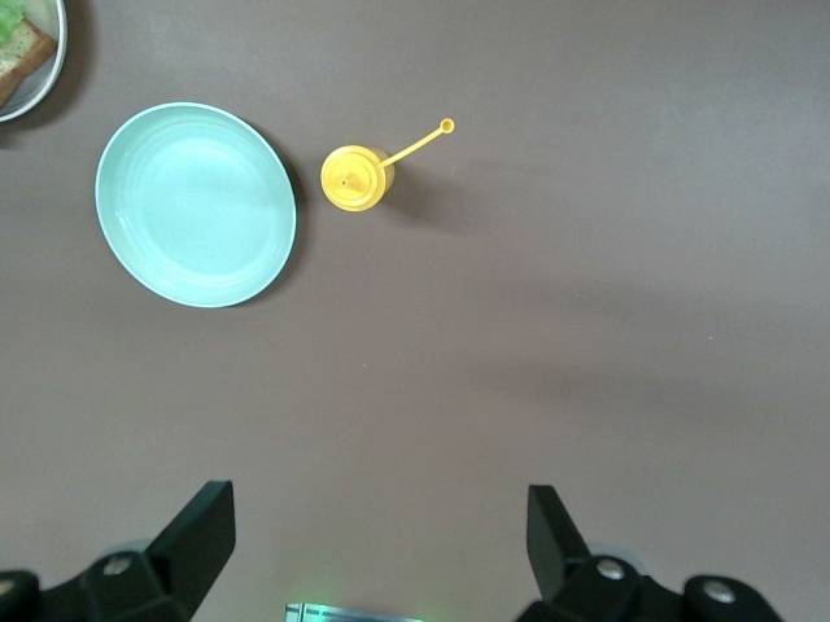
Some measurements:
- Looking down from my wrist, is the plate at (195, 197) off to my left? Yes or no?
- Yes
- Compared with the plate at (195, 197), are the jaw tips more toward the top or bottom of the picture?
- The jaw tips are closer to the bottom edge than the plate at (195, 197).
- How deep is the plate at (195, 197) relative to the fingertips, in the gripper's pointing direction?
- Estimated 36.3 centimetres.
